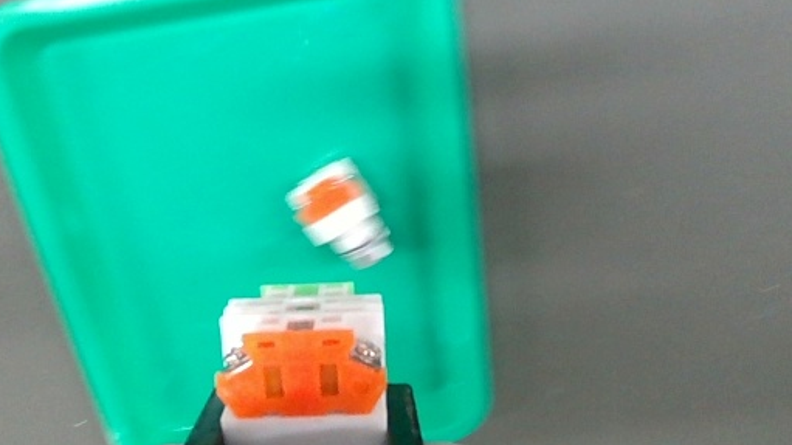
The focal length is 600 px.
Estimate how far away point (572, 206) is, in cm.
39.2
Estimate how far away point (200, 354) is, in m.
0.42
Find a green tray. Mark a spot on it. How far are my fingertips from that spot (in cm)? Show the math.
Where the fingertips would meet: at (314, 444), depth ≈ 16.4 cm
Green tray: at (158, 109), depth ≈ 36.1 cm
Ahead = object depth − fingertip depth = 36.1 − 16.4 = 19.7 cm
Right of the fingertips ≈ -10.6 cm
Down from the fingertips ≈ -12.7 cm
Distance = √(ahead² + right² + down²) = √(19.7² + (-10.6)² + (-12.7)²) = 25.7 cm
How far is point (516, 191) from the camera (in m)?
0.39
